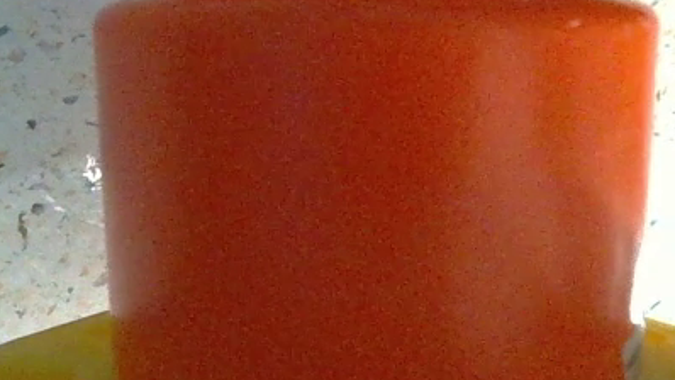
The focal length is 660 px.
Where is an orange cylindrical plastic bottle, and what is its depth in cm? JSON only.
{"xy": [375, 83], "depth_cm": 5.4}
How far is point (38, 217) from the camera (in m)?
0.11
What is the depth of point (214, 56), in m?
0.06
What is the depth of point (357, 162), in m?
0.06
